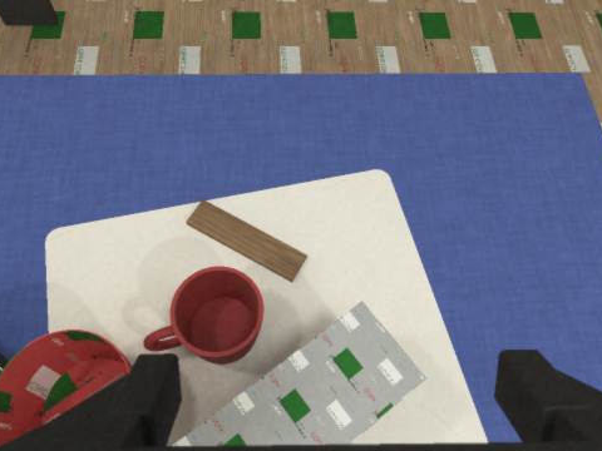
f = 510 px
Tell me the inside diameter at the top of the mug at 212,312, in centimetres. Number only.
7.9
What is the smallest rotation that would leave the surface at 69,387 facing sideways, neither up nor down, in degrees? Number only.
90
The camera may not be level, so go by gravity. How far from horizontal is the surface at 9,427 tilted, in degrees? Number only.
86
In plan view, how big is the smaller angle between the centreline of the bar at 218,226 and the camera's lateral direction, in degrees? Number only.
29
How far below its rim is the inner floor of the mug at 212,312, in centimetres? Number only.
6.9
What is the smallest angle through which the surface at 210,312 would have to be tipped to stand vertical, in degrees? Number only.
90
